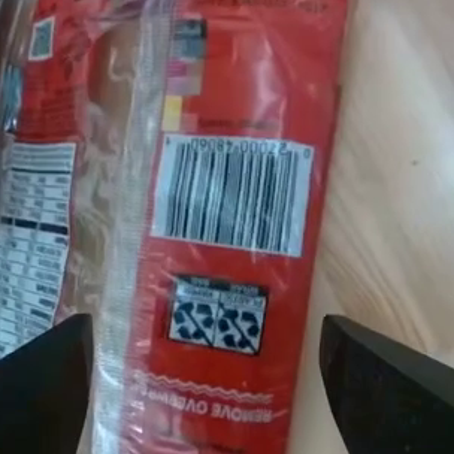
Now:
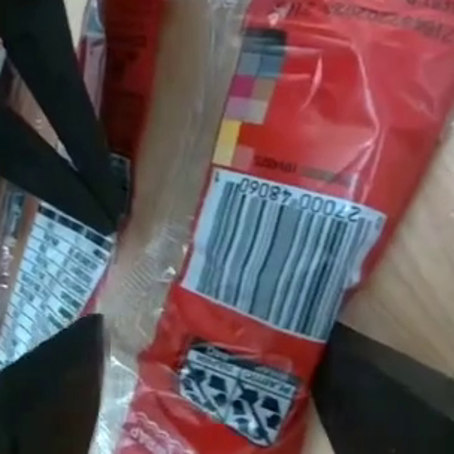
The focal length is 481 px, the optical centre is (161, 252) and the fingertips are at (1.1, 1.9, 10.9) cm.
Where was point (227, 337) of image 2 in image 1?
[203, 268]
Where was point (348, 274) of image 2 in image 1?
[290, 196]
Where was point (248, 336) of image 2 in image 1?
[221, 263]
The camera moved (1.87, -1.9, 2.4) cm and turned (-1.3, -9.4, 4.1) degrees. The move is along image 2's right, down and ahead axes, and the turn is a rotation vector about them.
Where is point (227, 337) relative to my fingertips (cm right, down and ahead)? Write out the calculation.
In image 1: (203, 268)
Lens distortion: small
With the camera's turn undone = (203, 268) rotated by (1.3, 9.4, -4.1) degrees = (285, 251)
Parallax in y = 251 − 337 = -86 px
Pixels from centre = 251 − 252 = -1 px
Depth = (focal length × move down − pixels from centre × move ahead) ÷ parallax = (481 × (-1.9) − (-1) × 2.4) ÷ (-86) = (-913.9 − (-2.4)) ÷ (-86) = -911.5 ÷ (-86) = 10.6 cm
Right of the camera = (x − centre x) × depth ÷ focal length = (227 − 161) × 10.6 ÷ 481 = 1.5 cm
Down from the camera = (y − centre y) × depth ÷ focal length = (337 − 252) × 10.6 ÷ 481 = 1.9 cm
Offset = (right, down, depth) − fingertips = (1.5, 1.9, 10.6) − (1.1, 1.9, 10.9) = (0.4, 0.0, -0.3) cm
If I closed now, would that point be between the fingertips? yes
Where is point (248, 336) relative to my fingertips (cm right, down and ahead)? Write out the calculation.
In image 1: (221, 263)
Lens distortion: small
With the camera's turn undone = (221, 263) rotated by (1.3, 9.4, -4.1) degrees = (304, 245)
Parallax in y = 245 − 336 = -91 px
Pixels from centre = 245 − 252 = -7 px
Depth = (focal length × move down − pixels from centre × move ahead) ÷ parallax = (481 × (-1.9) − (-7) × 2.4) ÷ (-91) = (-913.9 − (-16.8)) ÷ (-91) = -897.1 ÷ (-91) = 9.9 cm
Right of the camera = (x − centre x) × depth ÷ focal length = (248 − 161) × 9.9 ÷ 481 = 1.8 cm
Down from the camera = (y − centre y) × depth ÷ focal length = (336 − 252) × 9.9 ÷ 481 = 1.7 cm
Offset = (right, down, depth) − fingertips = (1.8, 1.7, 9.9) − (1.1, 1.9, 10.9) = (0.7, -0.2, -1.0) cm
If I closed now, would that point be between the fingertips? yes
